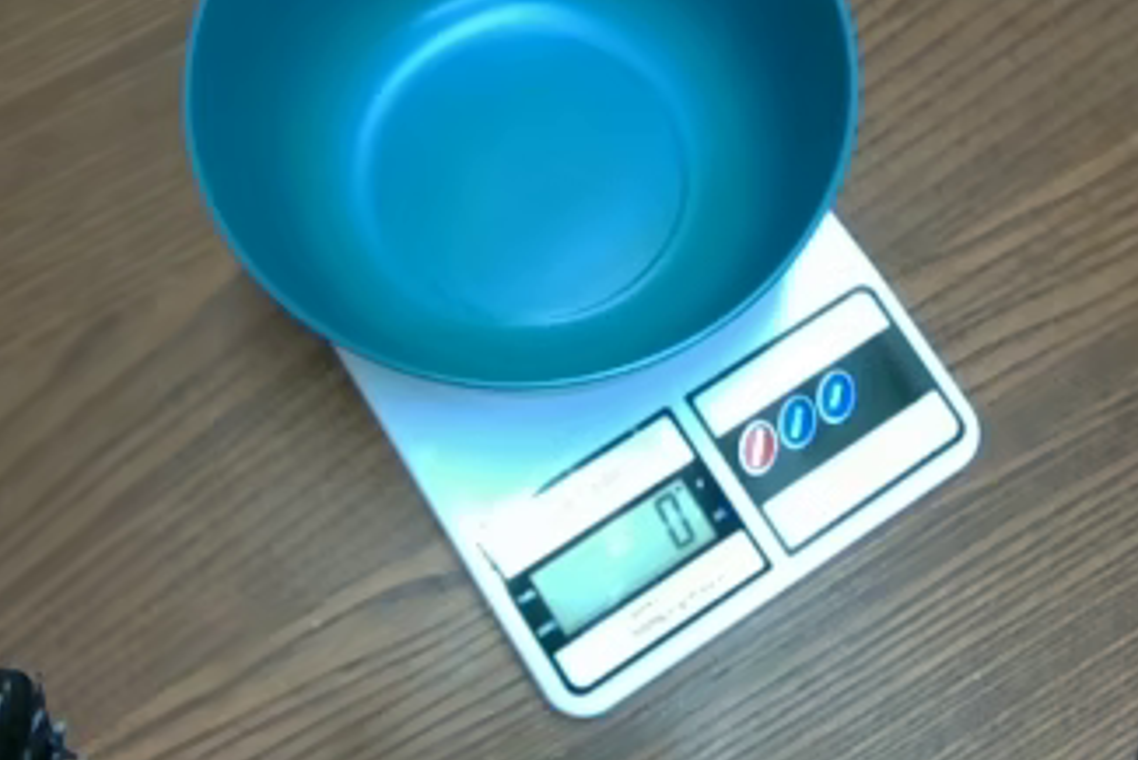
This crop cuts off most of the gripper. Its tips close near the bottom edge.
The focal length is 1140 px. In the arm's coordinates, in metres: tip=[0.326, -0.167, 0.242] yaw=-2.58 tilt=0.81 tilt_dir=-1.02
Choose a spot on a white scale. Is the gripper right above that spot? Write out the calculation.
White scale: at (656, 492)
Going straight down, the gripper lands at: (593, 748)
Error right in the image ≈ 0.017 m
Error up in the image ≈ 0.071 m
Image right, in the arm's axes = (cos(yaw), sin(yaw)) = (cos(-2.58), sin(-2.58)) = (-0.846, -0.533)
Image up, in the arm's axes = (-sin(yaw), cos(yaw)) = (0.533, -0.846)
Move = error right · image right + error up · image up = 0.017 · (-0.846, -0.533) + 0.071 · (0.533, -0.846) = (0.023, -0.069) m
New position = tip + move = (0.326, -0.167) + (0.023, -0.069) = (0.349, -0.236) m
Distance to move = √(0.023² + (-0.069)²) = 0.073 m
Lined up (within 0.02 m)? 0.073 ≥ 0.02, so no
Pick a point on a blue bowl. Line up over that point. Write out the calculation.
Blue bowl: at (523, 50)
Going straight down, the gripper lands at: (593, 748)
Error right in the image ≈ -0.026 m
Error up in the image ≈ 0.203 m
Image right, in the arm's axes = (cos(yaw), sin(yaw)) = (cos(-2.58), sin(-2.58)) = (-0.846, -0.533)
Image up, in the arm's axes = (-sin(yaw), cos(yaw)) = (0.533, -0.846)
Move = error right · image right + error up · image up = -0.026 · (-0.846, -0.533) + 0.203 · (0.533, -0.846) = (0.130, -0.158) m
New position = tip + move = (0.326, -0.167) + (0.130, -0.158) = (0.456, -0.325) m
Distance to move = √(0.130² + (-0.158)²) = 0.205 m
Lined up before the move (within 0.02 m)? 0.205 ≥ 0.02, so no
